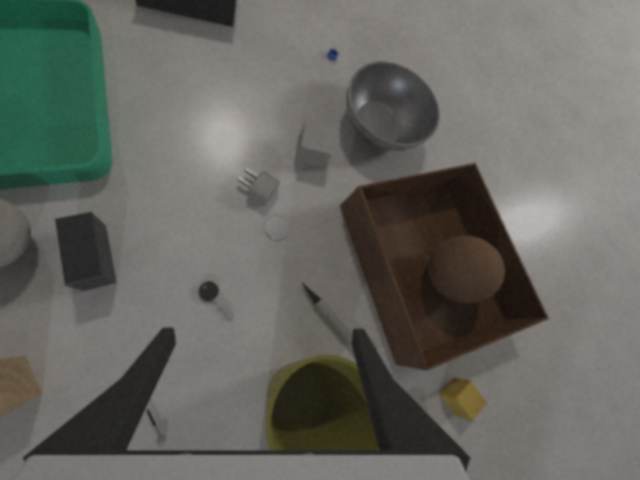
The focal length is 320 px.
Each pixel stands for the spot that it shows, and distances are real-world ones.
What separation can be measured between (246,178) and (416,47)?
0.327 m

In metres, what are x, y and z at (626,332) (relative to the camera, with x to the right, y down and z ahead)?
(0.366, 0.112, 0.423)

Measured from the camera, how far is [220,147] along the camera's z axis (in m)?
0.326

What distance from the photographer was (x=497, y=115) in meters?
0.467

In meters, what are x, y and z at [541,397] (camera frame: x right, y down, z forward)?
(0.230, 0.166, 0.362)

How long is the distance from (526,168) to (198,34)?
0.455 m

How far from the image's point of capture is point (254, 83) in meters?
0.360

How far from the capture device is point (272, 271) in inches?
12.12

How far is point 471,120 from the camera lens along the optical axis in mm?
449

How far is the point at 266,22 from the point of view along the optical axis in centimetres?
39.0

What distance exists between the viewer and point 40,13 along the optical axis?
294 millimetres

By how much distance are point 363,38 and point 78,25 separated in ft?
1.121

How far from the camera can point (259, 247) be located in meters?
0.310

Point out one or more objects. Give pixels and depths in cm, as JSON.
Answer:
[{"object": "bin", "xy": [409, 247], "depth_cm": 35.9}, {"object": "block", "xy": [85, 251], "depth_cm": 22.8}, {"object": "plug", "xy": [260, 186], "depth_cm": 30.9}, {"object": "key", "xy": [213, 295], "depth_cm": 28.1}, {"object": "bolt", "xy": [155, 427], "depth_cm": 24.1}, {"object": "pen", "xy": [331, 316], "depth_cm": 30.3}]

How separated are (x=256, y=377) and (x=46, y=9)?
0.420m
